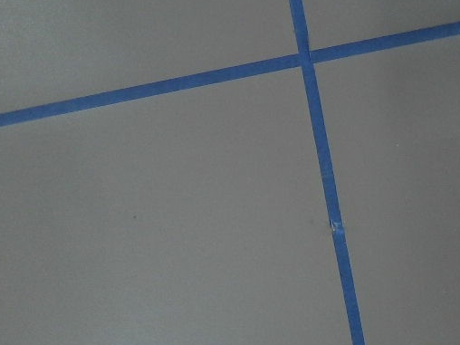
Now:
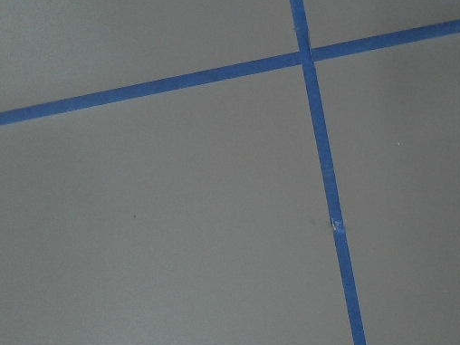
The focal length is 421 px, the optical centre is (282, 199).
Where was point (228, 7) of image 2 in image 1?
[228, 9]
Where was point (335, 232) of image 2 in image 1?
[334, 233]
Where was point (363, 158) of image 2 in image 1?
[362, 159]
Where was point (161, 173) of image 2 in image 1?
[161, 174]
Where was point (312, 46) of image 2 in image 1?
[312, 48]
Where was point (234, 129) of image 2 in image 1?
[234, 130]
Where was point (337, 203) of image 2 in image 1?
[336, 204]
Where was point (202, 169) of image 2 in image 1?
[202, 170]
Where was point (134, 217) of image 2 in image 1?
[134, 218]
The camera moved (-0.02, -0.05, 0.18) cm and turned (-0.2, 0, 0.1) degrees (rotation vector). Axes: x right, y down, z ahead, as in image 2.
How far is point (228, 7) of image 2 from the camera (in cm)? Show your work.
Match in image 1: (228, 9)
Lens distortion: small
Without the rotation = (228, 9) rotated by (0.2, 0, -0.1) degrees = (228, 7)
Disparity in x = 228 - 228 = 0 px, too small to triangulate
Depth by eye ≈ 32.5 cm
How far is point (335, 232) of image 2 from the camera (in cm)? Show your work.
Match in image 1: (334, 233)
Lens distortion: small
Without the rotation = (334, 233) rotated by (0.2, 0, -0.1) degrees = (334, 231)
Disparity in x = 334 - 335 = -1 px, too small to triangulate
Depth by eye ≈ 34.0 cm
